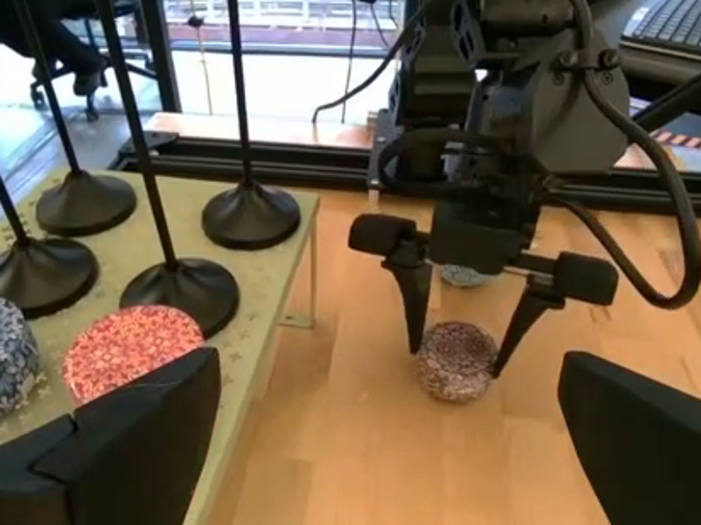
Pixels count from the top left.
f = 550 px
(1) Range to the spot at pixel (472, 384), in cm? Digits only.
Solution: 42.1
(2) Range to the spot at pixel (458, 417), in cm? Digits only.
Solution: 43.1
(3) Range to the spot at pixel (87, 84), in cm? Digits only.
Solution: 269.5
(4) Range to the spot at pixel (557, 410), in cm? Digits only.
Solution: 43.8
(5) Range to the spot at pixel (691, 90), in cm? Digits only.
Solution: 56.3
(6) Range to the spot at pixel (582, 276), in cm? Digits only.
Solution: 36.9
